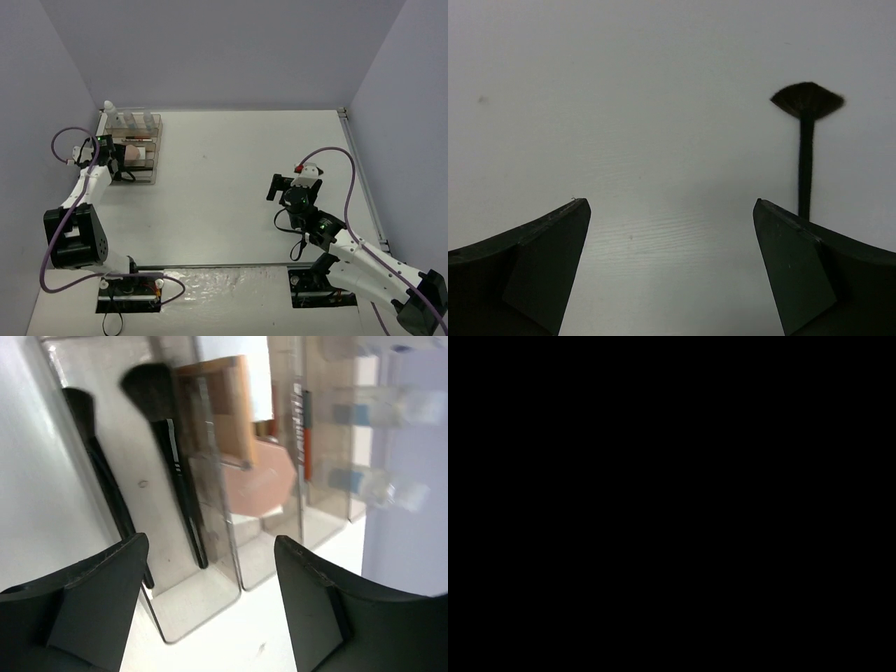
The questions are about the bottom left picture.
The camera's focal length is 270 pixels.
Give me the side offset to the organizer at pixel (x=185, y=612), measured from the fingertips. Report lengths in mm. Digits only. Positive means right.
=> -26
